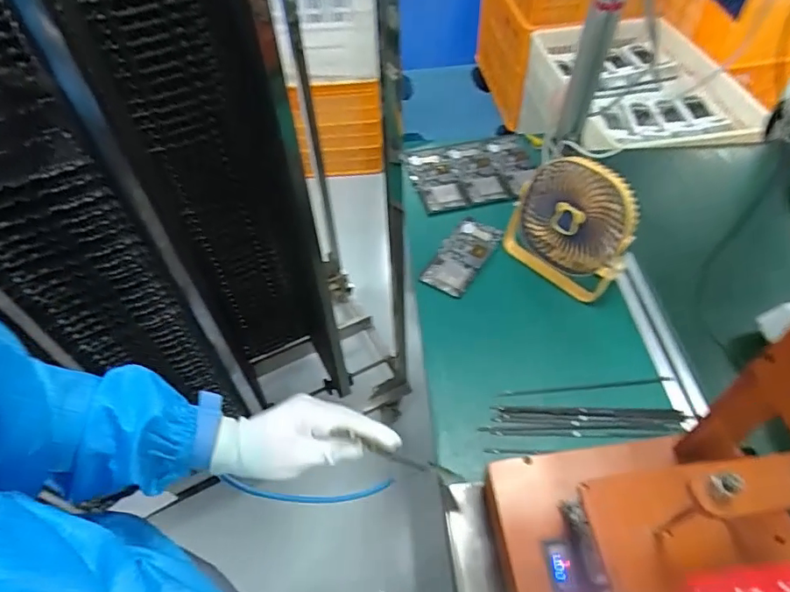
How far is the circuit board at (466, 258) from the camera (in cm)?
76.0
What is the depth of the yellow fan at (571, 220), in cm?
69.5
